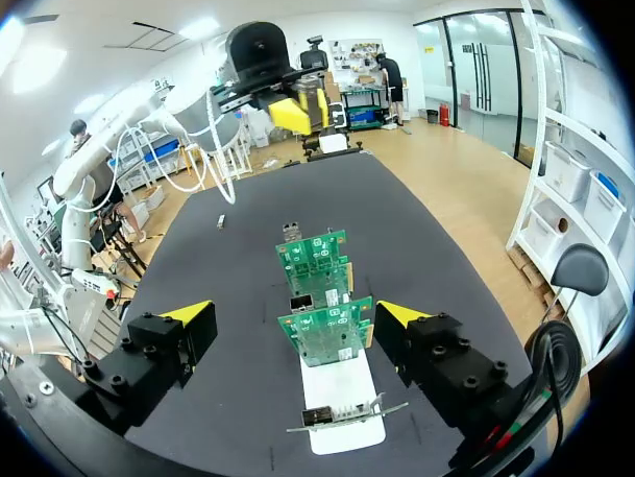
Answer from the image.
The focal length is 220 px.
pixel (195, 264) depth (from camera)	16.7 inches
dist pixel (471, 113) to the small metal port seen at (293, 233)	175.7 inches
the small metal port seen at (293, 233) depth estimate	7.8 inches
pixel (260, 356) depth (from camera)	10.2 inches
lens-to-pixel (282, 154) distance	117.3 inches
